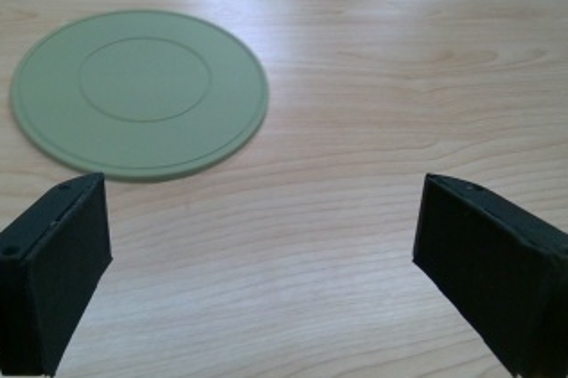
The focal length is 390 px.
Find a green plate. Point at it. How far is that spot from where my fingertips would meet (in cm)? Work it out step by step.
Where the fingertips would meet: pixel (261, 198), depth ~ 11.4 cm
Green plate: pixel (139, 87), depth ~ 24.3 cm
Forward = object depth - fingertip depth = 24.3 - 11.4 = 12.9 cm
Right of the fingertips ~ -6.5 cm
Down from the fingertips ~ -6.1 cm
Distance = sqrt(forward**2 + right**2 + down**2) = sqrt(12.9**2 + (-6.5)**2 + (-6.1)**2) = 15.7 cm
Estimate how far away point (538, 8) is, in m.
0.382
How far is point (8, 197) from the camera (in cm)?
19.2
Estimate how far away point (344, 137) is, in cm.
24.2
